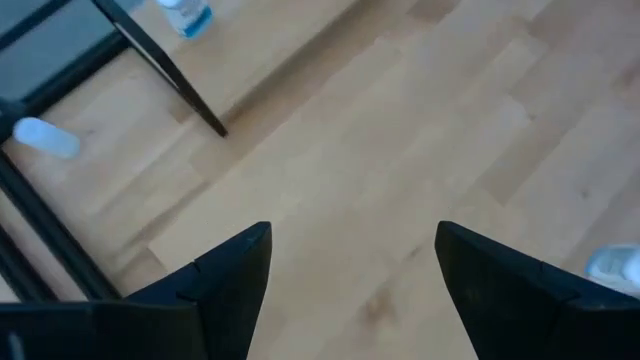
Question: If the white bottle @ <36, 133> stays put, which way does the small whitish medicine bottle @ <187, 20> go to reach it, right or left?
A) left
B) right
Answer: A) left

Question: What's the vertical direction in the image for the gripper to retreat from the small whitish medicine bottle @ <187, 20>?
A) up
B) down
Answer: B) down

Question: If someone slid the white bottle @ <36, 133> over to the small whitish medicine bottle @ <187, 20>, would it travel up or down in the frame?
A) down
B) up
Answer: B) up

